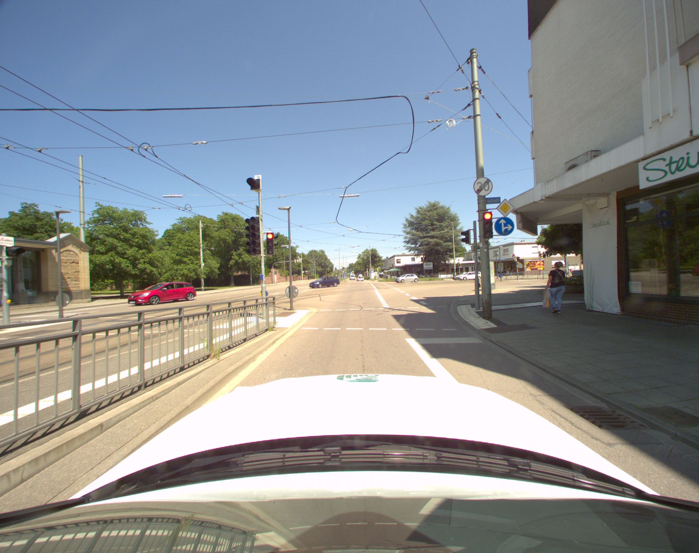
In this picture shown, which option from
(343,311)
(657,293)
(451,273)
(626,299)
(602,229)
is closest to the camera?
(657,293)

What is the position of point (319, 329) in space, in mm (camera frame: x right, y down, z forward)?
(-1009, 1559, 7595)

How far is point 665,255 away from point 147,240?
36.7 meters

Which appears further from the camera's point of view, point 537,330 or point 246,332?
point 246,332

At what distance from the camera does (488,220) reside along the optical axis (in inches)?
315

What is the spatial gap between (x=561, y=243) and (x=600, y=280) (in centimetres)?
830

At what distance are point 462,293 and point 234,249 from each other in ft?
148

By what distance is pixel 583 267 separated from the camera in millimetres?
7975

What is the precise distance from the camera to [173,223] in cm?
4684

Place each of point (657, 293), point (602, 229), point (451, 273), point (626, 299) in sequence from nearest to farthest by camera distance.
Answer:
point (657, 293) → point (626, 299) → point (602, 229) → point (451, 273)

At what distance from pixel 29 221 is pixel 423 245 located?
6573 centimetres

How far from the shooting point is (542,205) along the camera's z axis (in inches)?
323

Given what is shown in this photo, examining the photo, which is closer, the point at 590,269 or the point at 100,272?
the point at 590,269

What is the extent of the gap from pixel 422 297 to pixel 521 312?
7884 millimetres

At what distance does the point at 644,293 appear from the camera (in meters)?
6.48

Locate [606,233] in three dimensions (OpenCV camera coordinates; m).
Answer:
(7.01, -1.14, 7.28)

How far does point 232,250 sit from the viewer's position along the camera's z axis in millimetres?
49627

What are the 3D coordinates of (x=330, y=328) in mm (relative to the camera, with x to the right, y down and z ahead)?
(-696, 1553, 7707)

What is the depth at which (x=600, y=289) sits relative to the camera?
24.6ft

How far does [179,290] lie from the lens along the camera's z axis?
1908cm

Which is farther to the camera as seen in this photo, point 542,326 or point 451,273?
point 451,273

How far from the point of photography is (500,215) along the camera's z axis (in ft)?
27.7

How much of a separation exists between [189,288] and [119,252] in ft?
43.7
